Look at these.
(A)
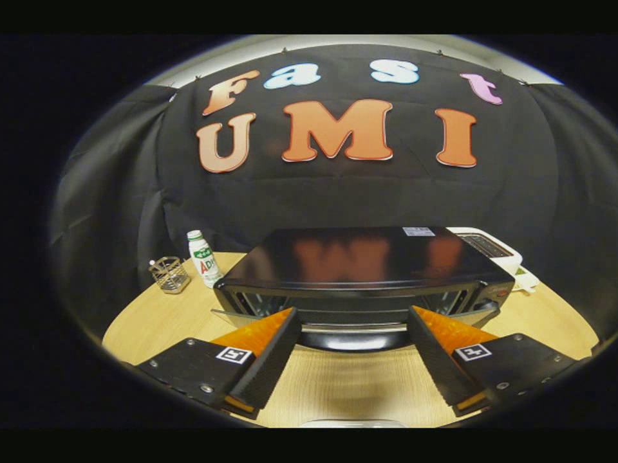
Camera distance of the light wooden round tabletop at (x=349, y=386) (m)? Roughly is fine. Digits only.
0.22
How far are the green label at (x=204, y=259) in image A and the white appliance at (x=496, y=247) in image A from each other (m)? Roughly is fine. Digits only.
0.73
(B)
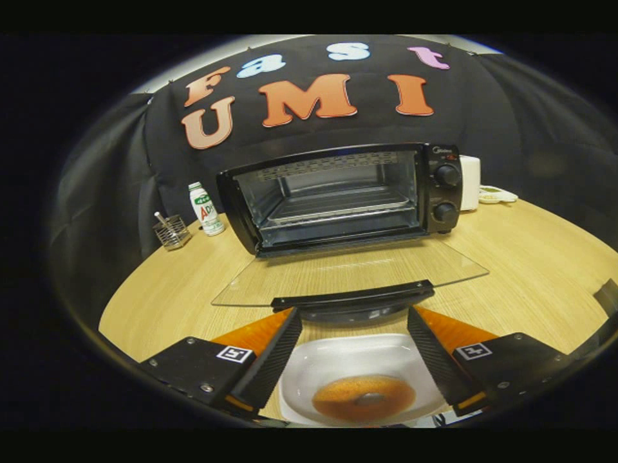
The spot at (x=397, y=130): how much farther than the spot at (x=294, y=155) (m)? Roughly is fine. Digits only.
0.48
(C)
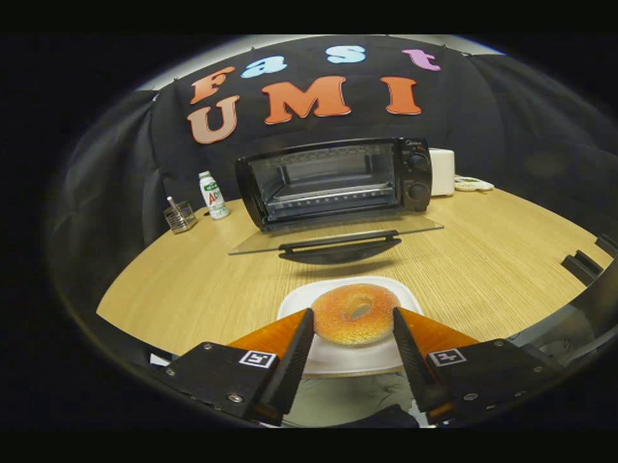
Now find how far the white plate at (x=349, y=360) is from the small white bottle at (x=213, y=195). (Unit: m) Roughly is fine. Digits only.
0.66
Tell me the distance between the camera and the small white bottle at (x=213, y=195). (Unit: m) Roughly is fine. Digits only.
0.64
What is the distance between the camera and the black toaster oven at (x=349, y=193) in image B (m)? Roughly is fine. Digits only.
0.43
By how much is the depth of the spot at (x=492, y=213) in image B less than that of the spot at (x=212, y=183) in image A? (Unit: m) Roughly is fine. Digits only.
0.58
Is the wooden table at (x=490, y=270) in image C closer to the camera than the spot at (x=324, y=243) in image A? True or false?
True
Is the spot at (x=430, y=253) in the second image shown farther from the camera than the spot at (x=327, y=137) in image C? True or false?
False
